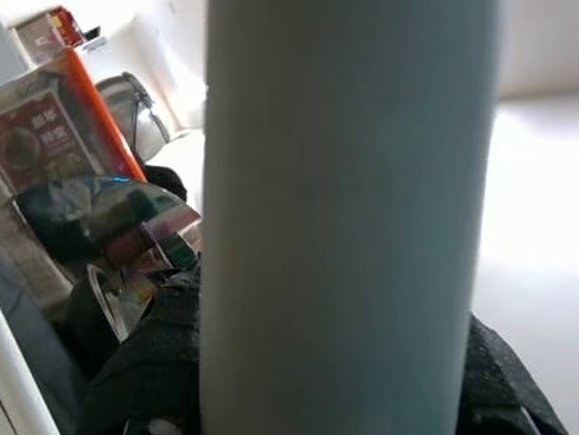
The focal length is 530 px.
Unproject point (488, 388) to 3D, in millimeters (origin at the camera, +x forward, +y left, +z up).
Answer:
(66, -24, -21)

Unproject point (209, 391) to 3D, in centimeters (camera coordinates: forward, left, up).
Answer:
(5.9, 0.9, -2.0)

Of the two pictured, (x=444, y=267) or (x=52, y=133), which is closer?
(x=444, y=267)

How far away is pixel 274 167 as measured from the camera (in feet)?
0.18

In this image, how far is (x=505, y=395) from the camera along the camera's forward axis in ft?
0.21

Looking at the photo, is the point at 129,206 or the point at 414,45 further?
the point at 129,206

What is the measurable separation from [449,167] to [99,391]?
0.05 m

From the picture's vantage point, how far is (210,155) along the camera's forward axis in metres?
0.06

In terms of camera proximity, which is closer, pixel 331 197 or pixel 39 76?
pixel 331 197

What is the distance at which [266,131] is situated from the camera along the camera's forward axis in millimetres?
55

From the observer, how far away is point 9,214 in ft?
3.66

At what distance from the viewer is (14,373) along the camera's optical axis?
46.1 centimetres

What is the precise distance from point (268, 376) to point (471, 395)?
0.086ft

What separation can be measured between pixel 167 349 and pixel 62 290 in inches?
46.61

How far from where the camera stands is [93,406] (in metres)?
0.06

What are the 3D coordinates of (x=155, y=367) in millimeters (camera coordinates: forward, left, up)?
(64, 17, -19)

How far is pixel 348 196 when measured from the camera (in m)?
0.05

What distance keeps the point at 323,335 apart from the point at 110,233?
1282 millimetres

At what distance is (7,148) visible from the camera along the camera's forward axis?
1.13m

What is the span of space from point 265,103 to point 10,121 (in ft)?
4.12

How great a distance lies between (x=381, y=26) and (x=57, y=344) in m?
0.88
